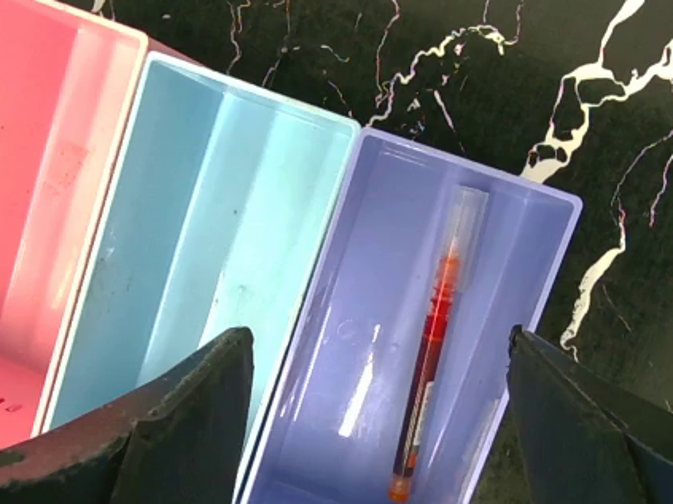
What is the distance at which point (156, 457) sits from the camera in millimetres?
90

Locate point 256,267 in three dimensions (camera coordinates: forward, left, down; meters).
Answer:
(0.279, 0.035, 0.007)

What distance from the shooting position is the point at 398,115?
26.7cm

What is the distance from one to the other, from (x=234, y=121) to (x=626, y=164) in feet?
0.550

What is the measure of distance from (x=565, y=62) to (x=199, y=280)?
184mm

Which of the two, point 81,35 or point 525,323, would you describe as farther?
point 81,35

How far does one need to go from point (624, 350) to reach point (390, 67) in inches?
6.25

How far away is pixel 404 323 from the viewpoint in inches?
10.64

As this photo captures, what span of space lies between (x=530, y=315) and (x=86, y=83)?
8.47 inches

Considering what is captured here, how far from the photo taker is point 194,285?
0.285m

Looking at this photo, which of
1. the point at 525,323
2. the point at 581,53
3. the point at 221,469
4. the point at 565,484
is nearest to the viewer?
the point at 565,484

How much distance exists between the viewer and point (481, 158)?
0.263 meters

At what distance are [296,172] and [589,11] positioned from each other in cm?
13.9

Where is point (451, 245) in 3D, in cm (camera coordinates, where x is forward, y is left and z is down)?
(26.2, -4.9, -0.3)

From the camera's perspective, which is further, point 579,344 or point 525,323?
point 579,344

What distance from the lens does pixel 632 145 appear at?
0.253 meters

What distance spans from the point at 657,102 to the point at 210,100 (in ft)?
0.607

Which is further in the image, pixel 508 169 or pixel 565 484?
pixel 508 169

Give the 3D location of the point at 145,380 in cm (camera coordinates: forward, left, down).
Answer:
(29.3, 8.8, 6.0)

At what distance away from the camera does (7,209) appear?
0.281 meters

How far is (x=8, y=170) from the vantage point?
27.2 cm

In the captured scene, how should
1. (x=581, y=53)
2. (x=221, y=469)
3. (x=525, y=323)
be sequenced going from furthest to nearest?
(x=581, y=53), (x=525, y=323), (x=221, y=469)

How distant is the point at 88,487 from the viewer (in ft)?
0.231
